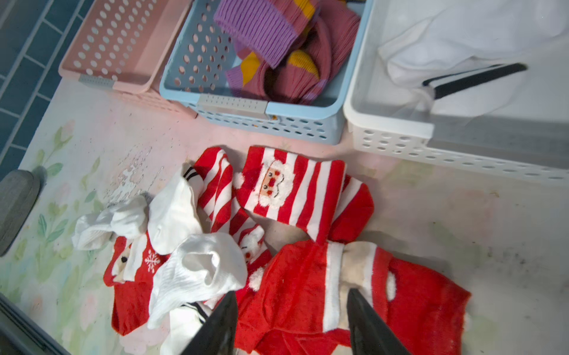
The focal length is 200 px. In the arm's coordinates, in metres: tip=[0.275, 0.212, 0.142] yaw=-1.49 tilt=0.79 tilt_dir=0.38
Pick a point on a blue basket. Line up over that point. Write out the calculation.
Blue basket: at (192, 83)
Spot straight below the gripper: (320, 271)
Error right in the image ~ -0.153 m
Error up in the image ~ 0.215 m
Image right, in the arm's axes = (cos(yaw), sin(yaw)) = (cos(-1.49), sin(-1.49)) = (0.081, -0.997)
Image up, in the arm's axes = (-sin(yaw), cos(yaw)) = (0.997, 0.081)
Move = error right * image right + error up * image up = -0.153 * (0.081, -0.997) + 0.215 * (0.997, 0.081) = (0.202, 0.170) m
Goal = tip + move = (0.275, 0.212) + (0.202, 0.170) = (0.477, 0.382) m
Length of the move = sqrt(0.202**2 + 0.170**2) = 0.264 m
Lined up before the move (within 0.02 m)? 0.264 >= 0.02, so no
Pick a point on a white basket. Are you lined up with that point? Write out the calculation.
White basket: at (463, 144)
Spot straight below the gripper: (320, 271)
Error right in the image ~ 0.107 m
Error up in the image ~ 0.085 m
Image right, in the arm's axes = (cos(yaw), sin(yaw)) = (cos(-1.49), sin(-1.49)) = (0.081, -0.997)
Image up, in the arm's axes = (-sin(yaw), cos(yaw)) = (0.997, 0.081)
Move = error right * image right + error up * image up = 0.107 * (0.081, -0.997) + 0.085 * (0.997, 0.081) = (0.093, -0.100) m
Goal = tip + move = (0.275, 0.212) + (0.093, -0.100) = (0.368, 0.112) m
Length of the move = sqrt(0.093**2 + (-0.100)**2) = 0.137 m
Lined up (within 0.02 m)? 0.137 >= 0.02, so no
